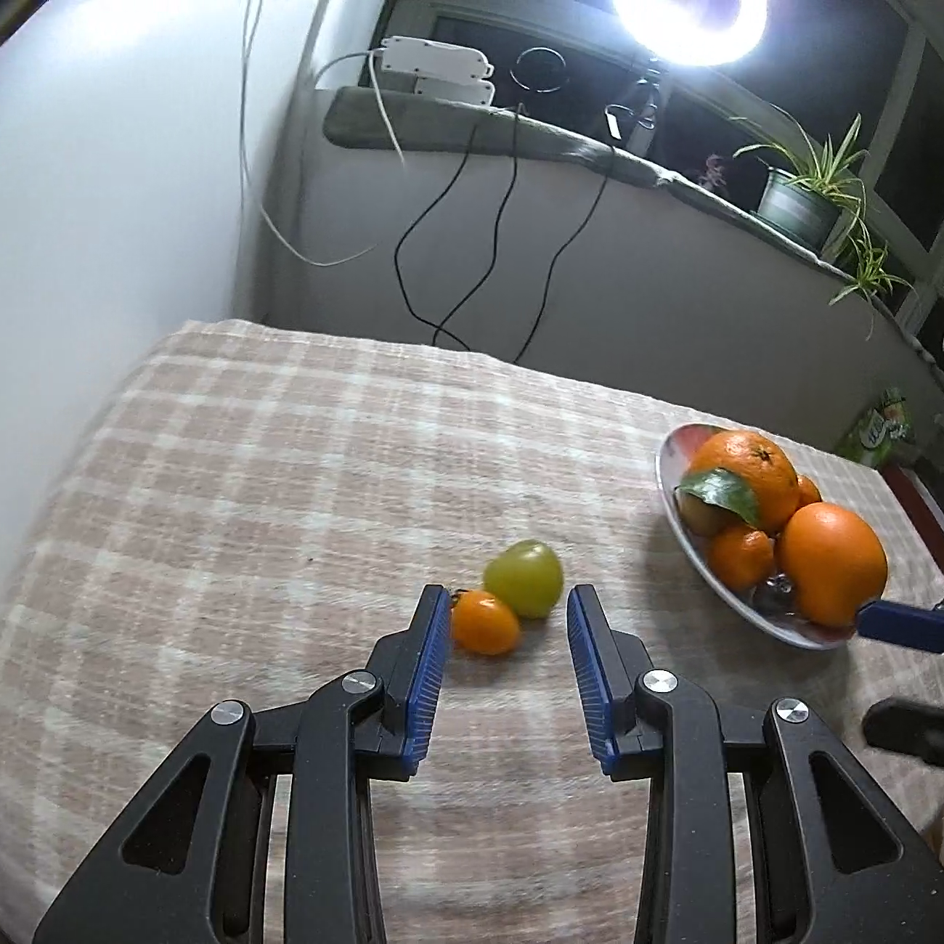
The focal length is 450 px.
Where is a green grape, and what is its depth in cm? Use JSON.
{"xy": [523, 575], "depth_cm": 18.0}
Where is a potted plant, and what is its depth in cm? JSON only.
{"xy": [802, 205], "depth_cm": 51.3}
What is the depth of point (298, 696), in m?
0.14
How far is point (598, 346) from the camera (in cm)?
63.6
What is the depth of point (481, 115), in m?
0.38
